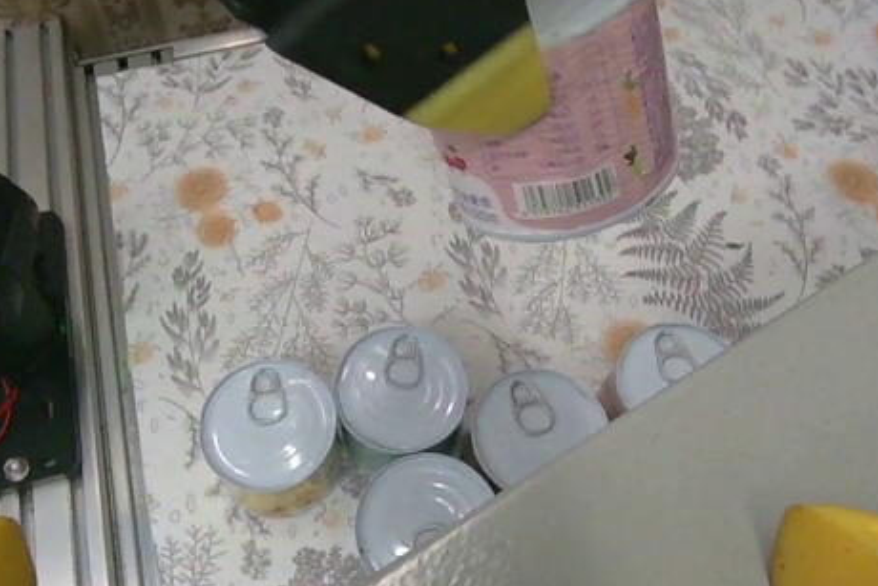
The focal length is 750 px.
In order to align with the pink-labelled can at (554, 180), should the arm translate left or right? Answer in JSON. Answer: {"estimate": "right"}
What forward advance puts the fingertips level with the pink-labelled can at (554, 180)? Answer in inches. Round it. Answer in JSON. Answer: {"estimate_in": 5}
